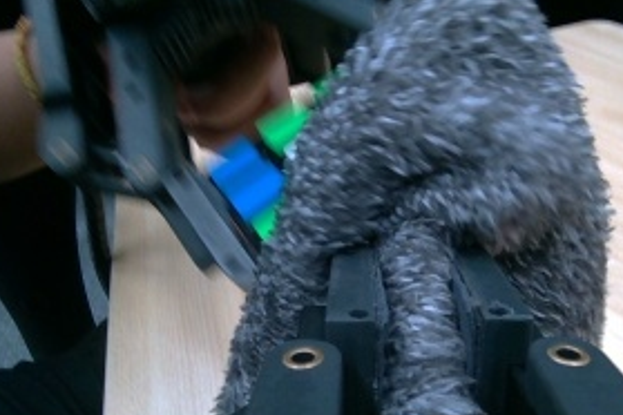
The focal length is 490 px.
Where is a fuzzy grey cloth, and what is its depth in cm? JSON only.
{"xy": [454, 188], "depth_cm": 8.9}
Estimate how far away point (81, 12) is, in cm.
13.8
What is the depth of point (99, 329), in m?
0.37
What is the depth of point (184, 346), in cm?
25.8
